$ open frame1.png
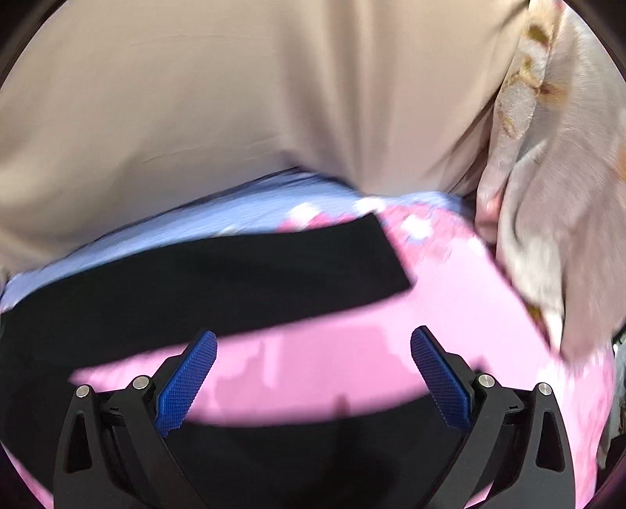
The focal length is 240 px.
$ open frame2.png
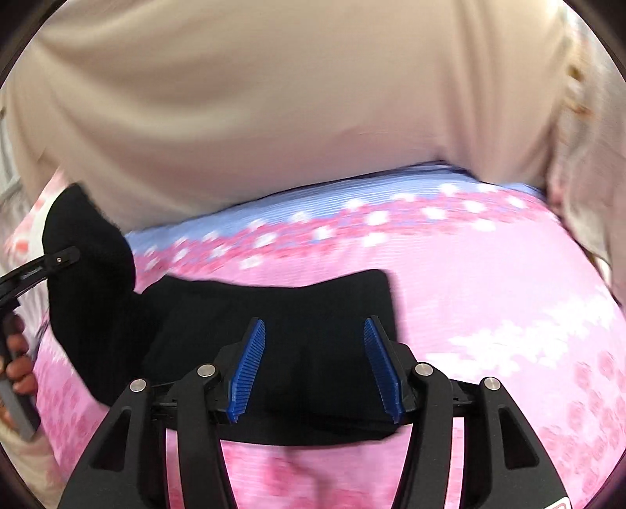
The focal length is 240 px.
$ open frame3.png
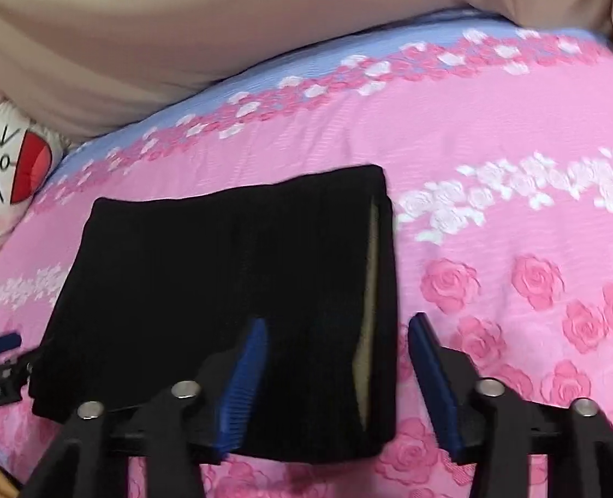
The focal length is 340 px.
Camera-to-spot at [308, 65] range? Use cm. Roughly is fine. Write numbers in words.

forty-seven centimetres

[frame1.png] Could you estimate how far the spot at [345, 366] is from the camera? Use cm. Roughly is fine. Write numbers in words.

nineteen centimetres

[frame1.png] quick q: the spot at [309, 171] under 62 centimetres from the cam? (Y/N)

Y

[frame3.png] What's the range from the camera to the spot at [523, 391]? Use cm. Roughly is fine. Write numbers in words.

thirteen centimetres

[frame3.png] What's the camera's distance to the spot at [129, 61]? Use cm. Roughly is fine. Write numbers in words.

forty-seven centimetres

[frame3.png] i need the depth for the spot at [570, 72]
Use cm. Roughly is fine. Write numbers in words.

twenty-eight centimetres

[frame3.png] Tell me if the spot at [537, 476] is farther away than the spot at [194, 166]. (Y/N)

N

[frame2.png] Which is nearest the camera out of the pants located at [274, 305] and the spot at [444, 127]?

the pants located at [274, 305]

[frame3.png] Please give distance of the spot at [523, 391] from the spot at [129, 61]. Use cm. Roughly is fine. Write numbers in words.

sixty-seven centimetres

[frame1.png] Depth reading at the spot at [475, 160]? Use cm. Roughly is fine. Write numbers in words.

twenty-eight centimetres

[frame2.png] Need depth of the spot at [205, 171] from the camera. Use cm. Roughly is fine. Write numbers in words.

forty centimetres

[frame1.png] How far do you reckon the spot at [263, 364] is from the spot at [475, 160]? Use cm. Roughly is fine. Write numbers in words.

thirty-nine centimetres

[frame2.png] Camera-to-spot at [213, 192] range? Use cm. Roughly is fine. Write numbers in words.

forty-seven centimetres

